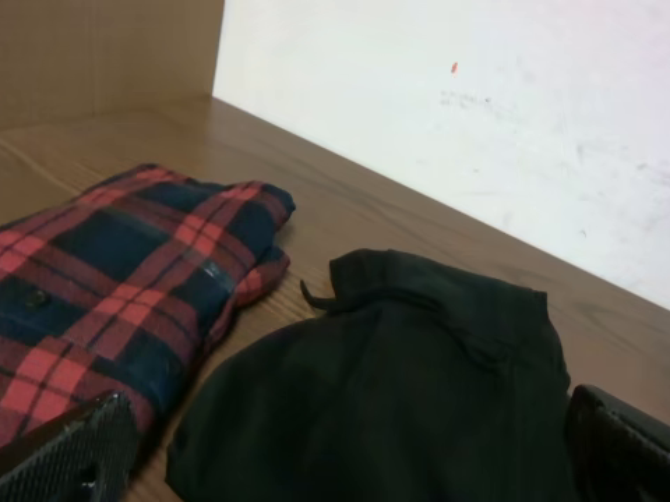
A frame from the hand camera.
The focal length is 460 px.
Input: Quick one: depth of the red plaid shirt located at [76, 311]?
(a) 23.6 centimeters
(b) 35.4 centimeters
Output: a
Input: Quick one: depth of the teal garment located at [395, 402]?
(a) 48.8 centimeters
(b) 25.1 centimeters
Output: b
Input: how much to nudge the hand left or right for the teal garment
(a) left: 3.1 centimeters
(b) right: 3.1 centimeters
Output: b
